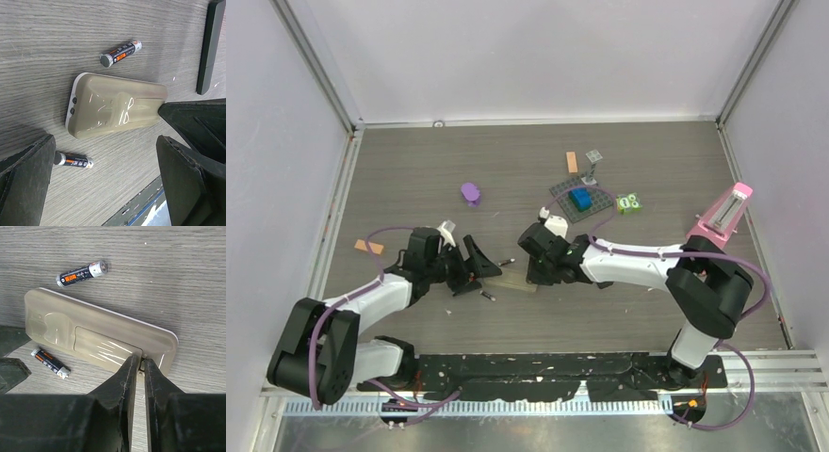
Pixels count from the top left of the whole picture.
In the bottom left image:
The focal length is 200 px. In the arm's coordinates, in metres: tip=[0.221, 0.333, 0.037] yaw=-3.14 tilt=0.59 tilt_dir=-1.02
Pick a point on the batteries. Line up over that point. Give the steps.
Batteries: at (82, 273)
Going straight down, the gripper lands at: (139, 362)
Gap right in the picture ≈ -0.049 m
Gap up in the picture ≈ 0.061 m
Picture right, in the arm's axes = (cos(yaw), sin(yaw)) = (cos(-3.14), sin(-3.14)) = (-1.000, -0.002)
Picture up, in the arm's axes = (-sin(yaw), cos(yaw)) = (0.002, -1.000)
Move = gap right × picture right + gap up × picture up = -0.049 × (-1.000, -0.002) + 0.061 × (0.002, -1.000) = (0.049, -0.061) m
Target = tip + move = (0.221, 0.333) + (0.049, -0.061) = (0.270, 0.272) m
Distance to move = √(0.049² + (-0.061)²) = 0.078 m
Lined up already (within 0.02 m)? 0.078 ≥ 0.02, so no
